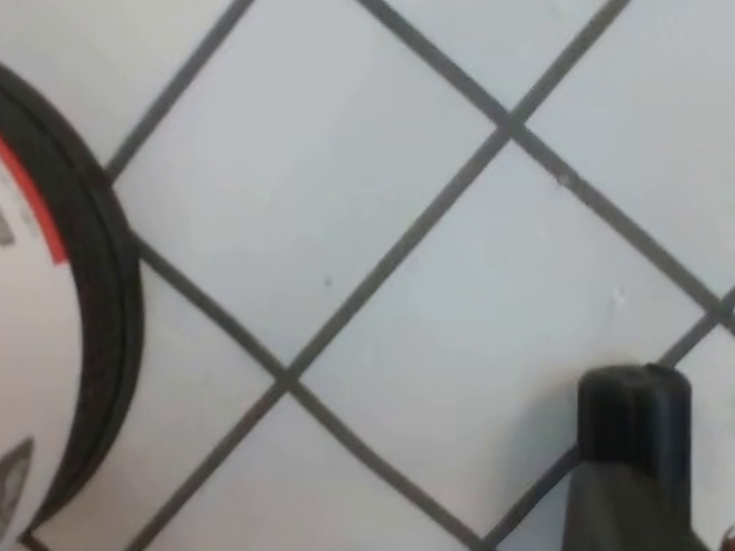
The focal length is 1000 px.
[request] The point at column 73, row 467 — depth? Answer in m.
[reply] 0.135 m
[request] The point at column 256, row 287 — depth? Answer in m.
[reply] 0.147 m
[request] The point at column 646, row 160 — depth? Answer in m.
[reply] 0.141 m
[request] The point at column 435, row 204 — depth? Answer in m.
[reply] 0.143 m
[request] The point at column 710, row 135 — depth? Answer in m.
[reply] 0.140 m
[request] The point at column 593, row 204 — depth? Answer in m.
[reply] 0.142 m
